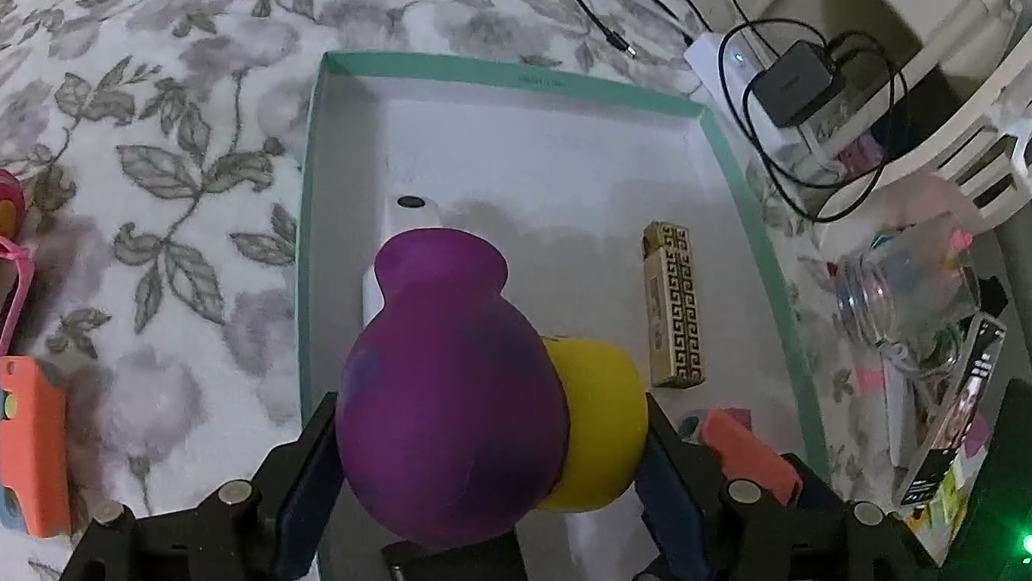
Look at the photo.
**What's the purple vase's width? Answer in centimetres. Reply in plain English.**
Just about 4cm.

**Roughly how far is the yellow disc located at column 601, row 382 from the floral cloth located at column 140, row 87 in the actual scene? Answer in centimetres. Reply in plain English.**
Best guess: 27cm.

**Which one is closer to the lens, the floral cloth or the yellow disc located at column 601, row 382, in this image? Reply in plain English.**
The yellow disc, it seems.

